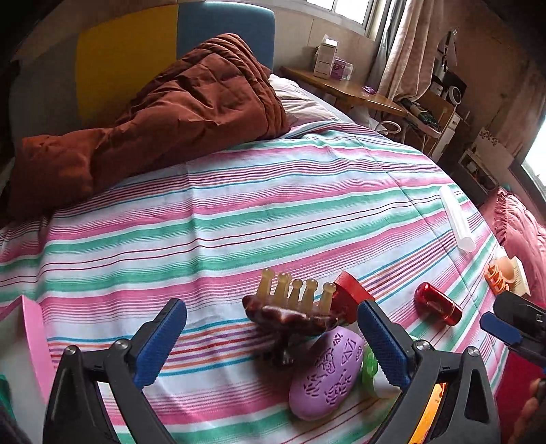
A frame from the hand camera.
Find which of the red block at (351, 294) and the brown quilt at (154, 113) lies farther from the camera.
The brown quilt is deeper.
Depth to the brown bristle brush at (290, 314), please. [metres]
0.110 m from the camera.
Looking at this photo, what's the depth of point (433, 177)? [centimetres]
I'd estimate 38.3 cm.
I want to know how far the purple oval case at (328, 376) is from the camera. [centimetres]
Approximately 11.2 cm.
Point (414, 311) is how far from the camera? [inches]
Estimated at 6.9 in.
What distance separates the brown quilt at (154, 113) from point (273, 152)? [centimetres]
Close to 17.8 cm.
